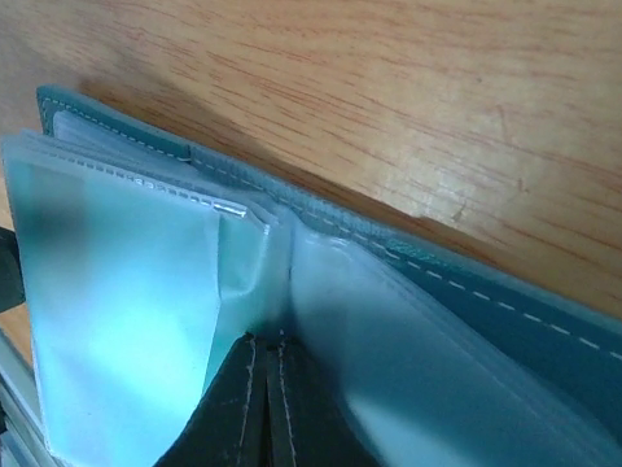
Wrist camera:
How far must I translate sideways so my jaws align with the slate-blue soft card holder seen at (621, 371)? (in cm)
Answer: right: 3.9
